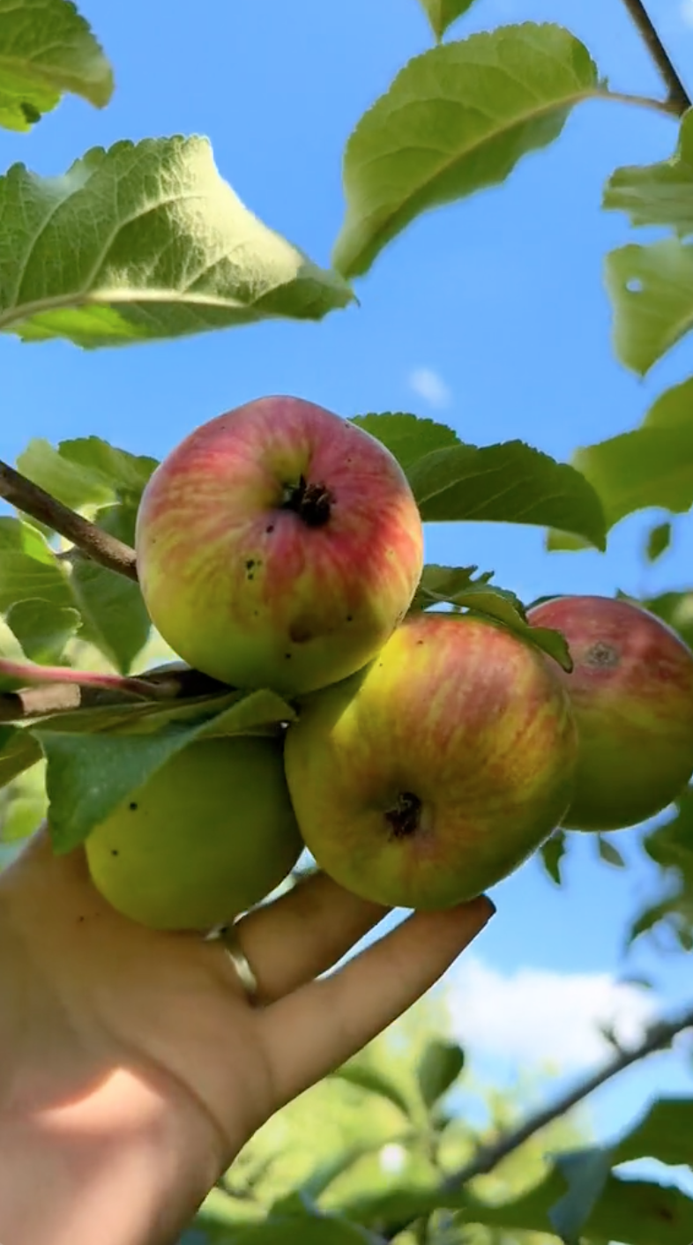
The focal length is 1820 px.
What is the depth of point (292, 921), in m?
0.445
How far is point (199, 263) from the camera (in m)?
0.384
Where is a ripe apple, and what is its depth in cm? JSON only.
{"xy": [278, 547], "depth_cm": 35.4}
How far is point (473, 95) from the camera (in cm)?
47.9
